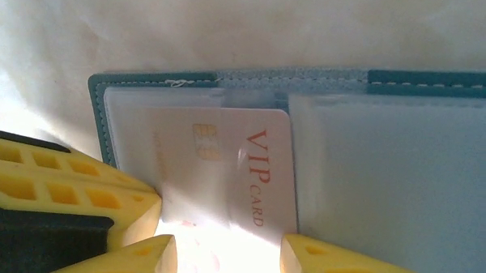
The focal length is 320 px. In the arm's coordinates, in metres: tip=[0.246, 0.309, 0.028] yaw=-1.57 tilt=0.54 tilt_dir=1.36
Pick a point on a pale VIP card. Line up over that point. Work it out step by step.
Pale VIP card: at (225, 158)
Going straight down, the gripper lands at: (247, 227)
Offset right in the picture ≈ -0.009 m
Offset up in the picture ≈ 0.022 m
Picture right, in the arm's axes = (cos(yaw), sin(yaw)) = (cos(-1.57), sin(-1.57)) = (0.001, -1.000)
Picture up, in the arm's axes = (-sin(yaw), cos(yaw)) = (1.000, 0.001)
Move = offset right × picture right + offset up × picture up = -0.009 × (0.001, -1.000) + 0.022 × (1.000, 0.001) = (0.022, 0.009) m
Goal = tip + move = (0.246, 0.309) + (0.022, 0.009) = (0.268, 0.318) m
Distance to move = √(0.022² + 0.009²) = 0.024 m
Already lined up (within 0.02 m)? 0.024 ≥ 0.02, so no
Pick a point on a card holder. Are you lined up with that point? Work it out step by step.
Card holder: at (390, 142)
Going straight down, the gripper lands at: (247, 227)
Offset right in the picture ≈ 0.036 m
Offset up in the picture ≈ 0.035 m
Picture right, in the arm's axes = (cos(yaw), sin(yaw)) = (cos(-1.57), sin(-1.57)) = (0.001, -1.000)
Picture up, in the arm's axes = (-sin(yaw), cos(yaw)) = (1.000, 0.001)
Move = offset right × picture right + offset up × picture up = 0.036 × (0.001, -1.000) + 0.035 × (1.000, 0.001) = (0.035, -0.036) m
Goal = tip + move = (0.246, 0.309) + (0.035, -0.036) = (0.281, 0.273) m
Distance to move = √(0.035² + (-0.036)²) = 0.050 m
Lined up (within 0.02 m)? 0.050 ≥ 0.02, so no
